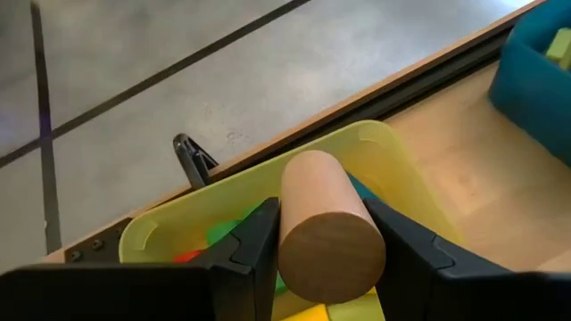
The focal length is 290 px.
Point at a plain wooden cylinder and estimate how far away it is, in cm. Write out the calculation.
Location: (329, 229)
Edges: (280, 227), (376, 227)
Size in pixels = 376 - 280 = 96 px
True size ≈ 2.6 cm
Depth = focal length × true size / size in pixels = 290 × 2.6 / 96 = 7.9 cm
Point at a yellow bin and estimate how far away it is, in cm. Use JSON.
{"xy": [406, 169], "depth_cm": 17.0}
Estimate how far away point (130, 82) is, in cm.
157.7
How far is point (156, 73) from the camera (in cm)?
156.6
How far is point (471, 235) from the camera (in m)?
0.204
